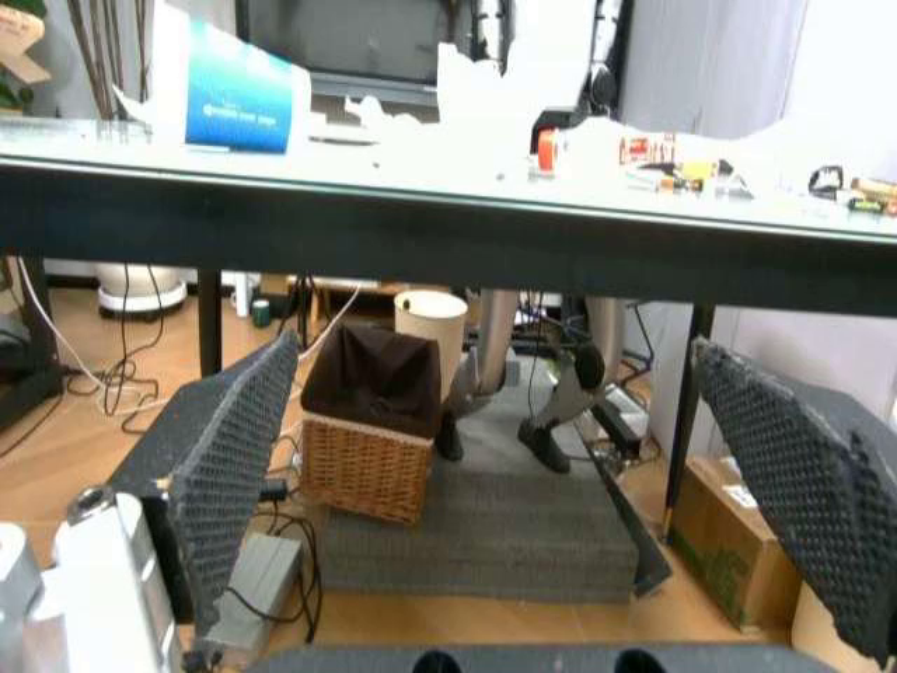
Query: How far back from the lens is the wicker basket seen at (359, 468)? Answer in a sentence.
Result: The camera sees the wicker basket seen at (359, 468) at a depth of 106.7 centimeters.
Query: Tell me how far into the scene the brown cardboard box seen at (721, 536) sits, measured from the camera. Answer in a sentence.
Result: From the viewpoint of this photo, the brown cardboard box seen at (721, 536) is 112.7 centimeters away.
